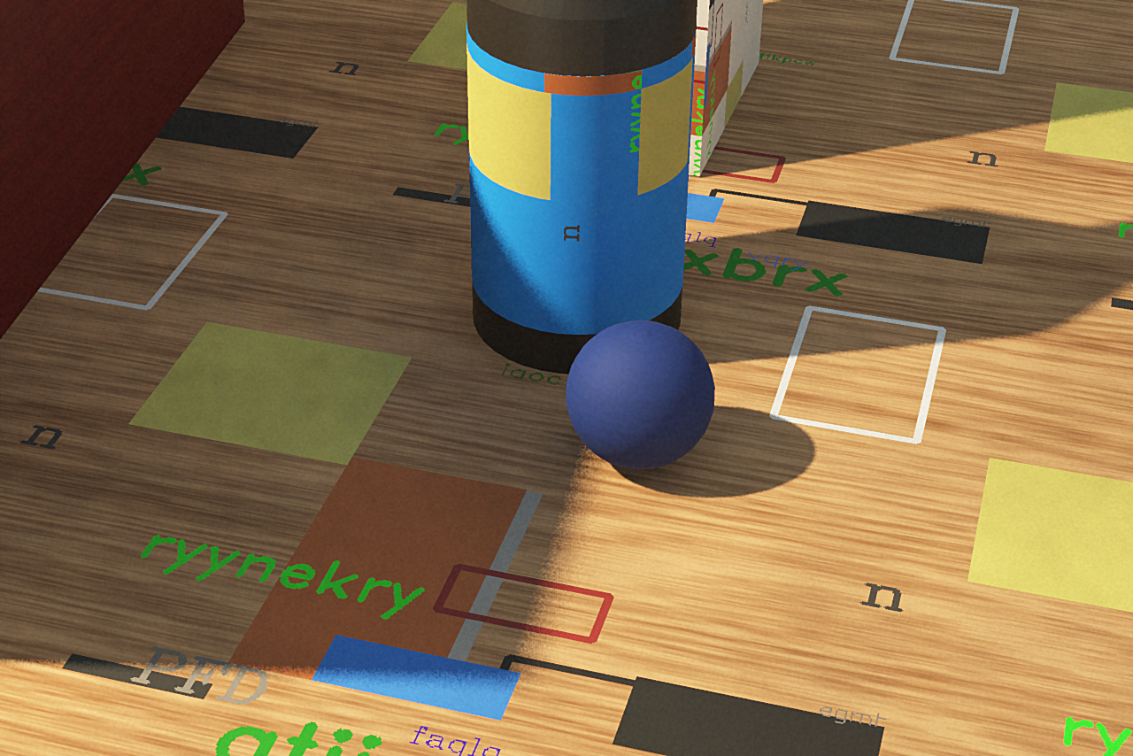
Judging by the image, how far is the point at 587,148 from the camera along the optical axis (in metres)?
0.571

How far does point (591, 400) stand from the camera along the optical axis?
0.557m

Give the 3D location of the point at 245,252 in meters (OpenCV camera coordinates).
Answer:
(-0.108, -0.042, 0.673)

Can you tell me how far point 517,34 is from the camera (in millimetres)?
556

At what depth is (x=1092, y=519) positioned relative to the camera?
1.847 feet

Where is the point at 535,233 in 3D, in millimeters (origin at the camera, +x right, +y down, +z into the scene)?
(-9, -43, 591)

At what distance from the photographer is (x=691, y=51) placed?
57.8cm

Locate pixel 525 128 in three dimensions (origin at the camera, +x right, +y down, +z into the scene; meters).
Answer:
(-0.012, -0.071, 0.572)

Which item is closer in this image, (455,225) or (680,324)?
(680,324)

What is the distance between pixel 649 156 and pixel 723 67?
153 millimetres

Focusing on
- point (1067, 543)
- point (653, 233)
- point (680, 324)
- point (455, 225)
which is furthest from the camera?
point (455, 225)

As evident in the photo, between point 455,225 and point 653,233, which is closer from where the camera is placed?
point 653,233

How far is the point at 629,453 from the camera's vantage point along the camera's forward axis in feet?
1.835

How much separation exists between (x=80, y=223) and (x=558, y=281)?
18.4 centimetres

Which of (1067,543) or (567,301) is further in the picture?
(567,301)

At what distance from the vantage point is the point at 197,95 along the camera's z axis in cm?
76.4

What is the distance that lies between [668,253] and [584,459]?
0.072m

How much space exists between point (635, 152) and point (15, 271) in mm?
206

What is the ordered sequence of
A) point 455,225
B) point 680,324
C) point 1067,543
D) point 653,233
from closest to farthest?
point 1067,543 < point 653,233 < point 680,324 < point 455,225

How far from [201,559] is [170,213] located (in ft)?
0.611

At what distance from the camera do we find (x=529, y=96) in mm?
565

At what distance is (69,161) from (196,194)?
53 mm

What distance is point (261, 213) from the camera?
693 millimetres
